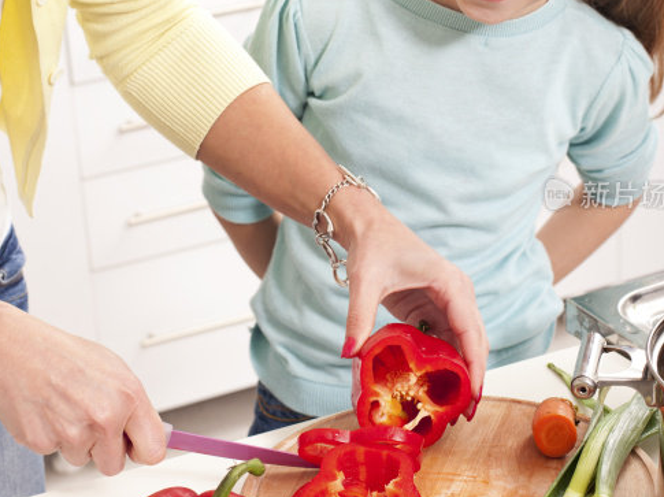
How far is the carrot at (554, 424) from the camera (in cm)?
107.4
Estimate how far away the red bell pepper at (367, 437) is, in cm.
105.2
